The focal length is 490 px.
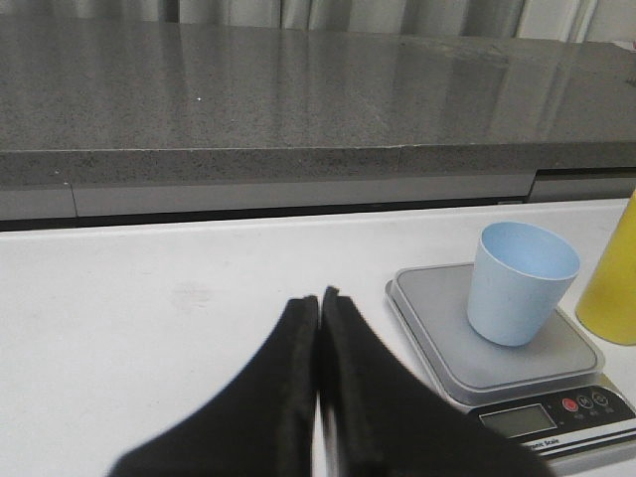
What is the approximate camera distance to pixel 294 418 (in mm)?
70

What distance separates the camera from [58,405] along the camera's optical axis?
1.201ft

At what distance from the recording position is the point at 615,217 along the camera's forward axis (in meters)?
0.677

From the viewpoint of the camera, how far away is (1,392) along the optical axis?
1.218 feet

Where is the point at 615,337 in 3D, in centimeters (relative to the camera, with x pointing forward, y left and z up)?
(45.8, -27.7, -11.3)

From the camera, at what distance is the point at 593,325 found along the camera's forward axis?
0.472m

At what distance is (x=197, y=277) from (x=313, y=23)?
775 millimetres

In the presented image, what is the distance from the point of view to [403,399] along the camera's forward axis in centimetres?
7.3

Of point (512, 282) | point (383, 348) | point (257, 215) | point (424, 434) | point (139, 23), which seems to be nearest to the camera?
point (424, 434)

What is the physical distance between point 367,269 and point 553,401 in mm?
219

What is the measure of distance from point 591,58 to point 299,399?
123.8 centimetres

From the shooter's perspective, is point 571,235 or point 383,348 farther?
point 571,235

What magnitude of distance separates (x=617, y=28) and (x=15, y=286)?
1419 mm

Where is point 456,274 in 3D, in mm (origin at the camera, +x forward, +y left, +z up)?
(482, -136, -58)

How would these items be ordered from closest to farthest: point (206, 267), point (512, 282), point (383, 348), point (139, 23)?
point (383, 348) → point (512, 282) → point (206, 267) → point (139, 23)

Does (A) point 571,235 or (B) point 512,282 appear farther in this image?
(A) point 571,235

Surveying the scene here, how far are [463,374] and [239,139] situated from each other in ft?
1.129

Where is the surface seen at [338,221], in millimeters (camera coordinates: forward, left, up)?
(613, -25, -6)

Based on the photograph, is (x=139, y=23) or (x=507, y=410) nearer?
(x=507, y=410)

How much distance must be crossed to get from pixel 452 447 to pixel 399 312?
0.406 m

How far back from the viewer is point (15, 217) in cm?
54.0

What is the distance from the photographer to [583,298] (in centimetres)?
48.3

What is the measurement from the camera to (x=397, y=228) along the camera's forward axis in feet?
2.005
